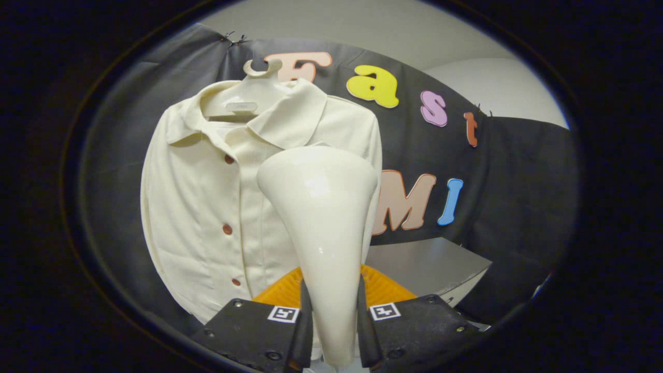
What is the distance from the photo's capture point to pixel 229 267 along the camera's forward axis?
0.18 meters

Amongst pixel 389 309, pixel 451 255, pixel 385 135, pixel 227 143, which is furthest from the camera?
pixel 385 135

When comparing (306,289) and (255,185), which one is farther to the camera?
(255,185)

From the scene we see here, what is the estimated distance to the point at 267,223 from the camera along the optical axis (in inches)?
7.70

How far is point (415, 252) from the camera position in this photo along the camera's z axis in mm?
507

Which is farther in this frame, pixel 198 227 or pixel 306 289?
pixel 198 227

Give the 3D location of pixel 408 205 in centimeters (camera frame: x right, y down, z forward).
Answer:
(31.9, 6.1, 69.8)

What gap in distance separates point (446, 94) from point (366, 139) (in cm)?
94.3

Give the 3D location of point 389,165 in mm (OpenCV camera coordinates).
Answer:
(210, -127, 633)

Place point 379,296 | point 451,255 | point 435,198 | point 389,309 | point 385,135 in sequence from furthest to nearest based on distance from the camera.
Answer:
point 435,198, point 385,135, point 451,255, point 379,296, point 389,309

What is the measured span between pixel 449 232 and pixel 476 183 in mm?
413

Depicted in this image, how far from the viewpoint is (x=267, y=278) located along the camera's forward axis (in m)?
0.20

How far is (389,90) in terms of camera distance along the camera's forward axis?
0.58 meters

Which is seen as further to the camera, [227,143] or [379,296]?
[227,143]

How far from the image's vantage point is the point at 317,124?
0.663 ft

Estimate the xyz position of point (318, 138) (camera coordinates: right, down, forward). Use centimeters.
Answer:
(-2.2, -7.9, 20.3)

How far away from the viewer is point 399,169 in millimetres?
648

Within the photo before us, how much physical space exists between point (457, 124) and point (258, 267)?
1.11 meters

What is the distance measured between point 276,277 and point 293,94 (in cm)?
28.9

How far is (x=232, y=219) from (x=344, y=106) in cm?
24.1

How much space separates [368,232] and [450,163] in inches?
30.44

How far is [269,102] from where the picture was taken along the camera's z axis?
185 mm

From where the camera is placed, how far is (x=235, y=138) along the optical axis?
173mm
